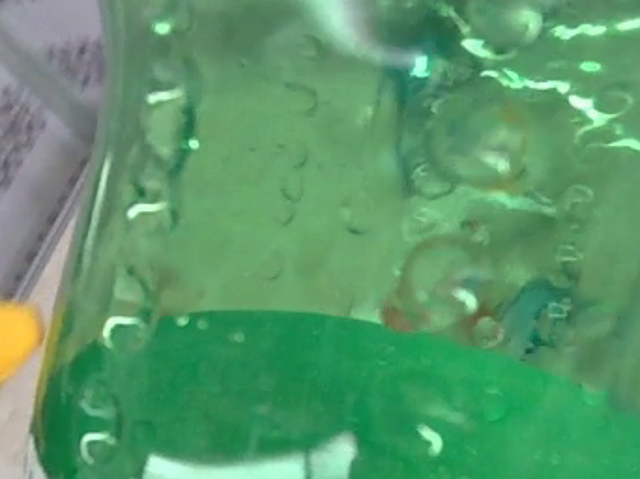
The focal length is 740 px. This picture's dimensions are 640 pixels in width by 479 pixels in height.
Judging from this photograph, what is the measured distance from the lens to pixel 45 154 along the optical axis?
93.7 cm

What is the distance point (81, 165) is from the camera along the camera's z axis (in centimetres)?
97.9

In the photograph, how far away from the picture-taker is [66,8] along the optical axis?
0.800 m

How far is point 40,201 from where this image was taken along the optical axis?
929 millimetres

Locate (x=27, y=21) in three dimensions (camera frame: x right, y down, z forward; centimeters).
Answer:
(-32.8, -24.2, 84.3)

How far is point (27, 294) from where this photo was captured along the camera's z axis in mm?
850

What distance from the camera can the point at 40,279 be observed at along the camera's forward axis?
827 millimetres

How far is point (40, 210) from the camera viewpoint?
3.050 feet

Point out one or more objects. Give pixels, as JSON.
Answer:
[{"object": "translucent green plastic bottle", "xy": [451, 337]}]

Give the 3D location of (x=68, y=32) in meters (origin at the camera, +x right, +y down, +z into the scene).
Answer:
(-0.280, -0.228, 0.838)

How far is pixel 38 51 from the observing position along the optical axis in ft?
2.921
